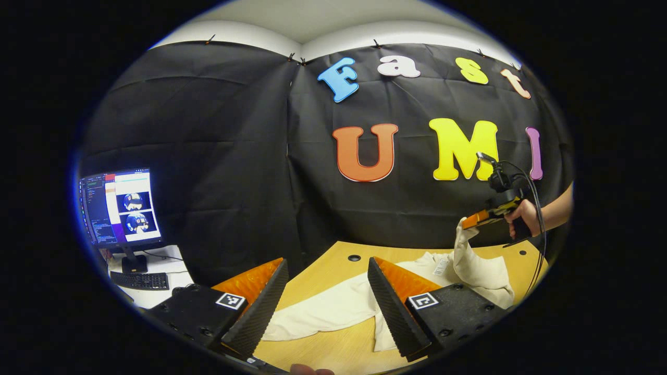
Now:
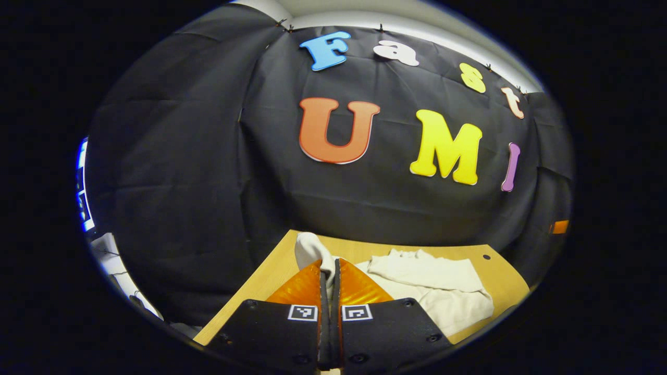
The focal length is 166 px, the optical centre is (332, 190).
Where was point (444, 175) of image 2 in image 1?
[467, 176]
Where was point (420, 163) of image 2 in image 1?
[442, 170]
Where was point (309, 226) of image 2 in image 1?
[354, 237]
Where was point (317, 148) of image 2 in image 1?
[352, 170]
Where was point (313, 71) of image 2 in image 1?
[336, 102]
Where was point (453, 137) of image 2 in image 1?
[469, 138]
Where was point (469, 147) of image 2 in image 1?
[486, 143]
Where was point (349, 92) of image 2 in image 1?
[369, 116]
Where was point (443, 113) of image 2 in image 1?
[454, 117]
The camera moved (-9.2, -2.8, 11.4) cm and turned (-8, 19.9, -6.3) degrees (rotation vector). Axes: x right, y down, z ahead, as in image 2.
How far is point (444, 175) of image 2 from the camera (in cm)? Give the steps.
In image 1: (467, 176)
Lens distortion: too large to triangulate
Estimated depth ≈ 57.0 cm
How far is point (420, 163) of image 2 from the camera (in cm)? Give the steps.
In image 1: (442, 170)
Lens distortion: too large to triangulate
Estimated depth ≈ 57.9 cm
